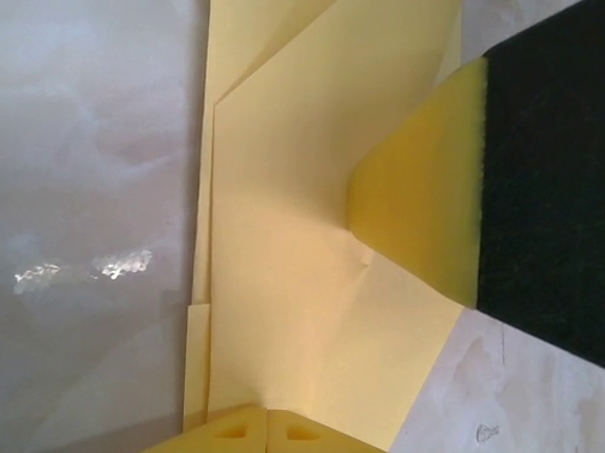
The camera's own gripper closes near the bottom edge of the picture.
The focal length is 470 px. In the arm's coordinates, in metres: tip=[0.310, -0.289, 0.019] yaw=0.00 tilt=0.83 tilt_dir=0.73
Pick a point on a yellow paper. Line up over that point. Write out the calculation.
Yellow paper: at (324, 328)
Spot straight below the gripper: (253, 427)
Gap right in the image: about 0.016 m
Gap up in the image: about 0.020 m
Image right, in the arm's axes = (cos(yaw), sin(yaw)) = (cos(0.00), sin(0.00)) = (1.000, 0.000)
Image up, in the arm's axes = (-sin(yaw), cos(yaw)) = (0.000, 1.000)
Move = gap right * image right + gap up * image up = 0.016 * (1.000, 0.000) + 0.020 * (0.000, 1.000) = (0.016, 0.020) m
New position = tip + move = (0.310, -0.289) + (0.016, 0.020) = (0.326, -0.269) m
Length of the move = sqrt(0.016^2 + 0.020^2) = 0.026 m
Lined up already (within 0.02 m)? 0.026 >= 0.02, so no
